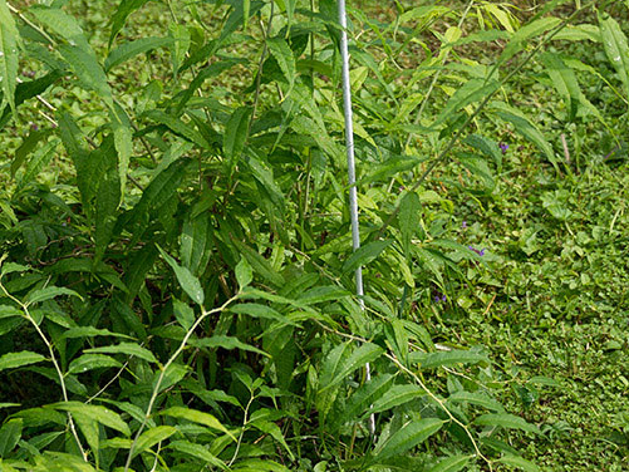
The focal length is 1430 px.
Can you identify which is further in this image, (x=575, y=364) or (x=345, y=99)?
(x=575, y=364)

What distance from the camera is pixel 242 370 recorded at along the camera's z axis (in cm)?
282

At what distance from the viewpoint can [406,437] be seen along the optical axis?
2556 millimetres

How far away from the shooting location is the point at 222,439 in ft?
8.25

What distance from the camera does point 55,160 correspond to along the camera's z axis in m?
3.85

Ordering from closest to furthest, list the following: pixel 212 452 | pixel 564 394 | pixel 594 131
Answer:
pixel 212 452 → pixel 564 394 → pixel 594 131

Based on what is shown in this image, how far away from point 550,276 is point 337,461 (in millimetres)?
826

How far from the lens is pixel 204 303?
2617 millimetres

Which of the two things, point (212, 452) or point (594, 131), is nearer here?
point (212, 452)

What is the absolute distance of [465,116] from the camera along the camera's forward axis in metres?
2.92

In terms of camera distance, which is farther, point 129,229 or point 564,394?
point 564,394

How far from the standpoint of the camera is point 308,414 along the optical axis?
3.12 m

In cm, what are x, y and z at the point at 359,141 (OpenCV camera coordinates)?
(9, -19, 287)

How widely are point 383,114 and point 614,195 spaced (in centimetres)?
93

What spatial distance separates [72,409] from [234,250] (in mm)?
527

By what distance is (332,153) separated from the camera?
105 inches

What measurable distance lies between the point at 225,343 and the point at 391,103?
2.87 ft

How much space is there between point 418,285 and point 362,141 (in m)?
0.51

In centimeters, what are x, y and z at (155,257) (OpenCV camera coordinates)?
(-30, 4, 270)

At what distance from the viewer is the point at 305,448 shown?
10.2ft

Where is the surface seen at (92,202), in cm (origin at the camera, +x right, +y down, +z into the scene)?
(-41, -6, 260)

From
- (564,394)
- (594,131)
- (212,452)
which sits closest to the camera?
(212,452)

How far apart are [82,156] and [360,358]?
609 mm
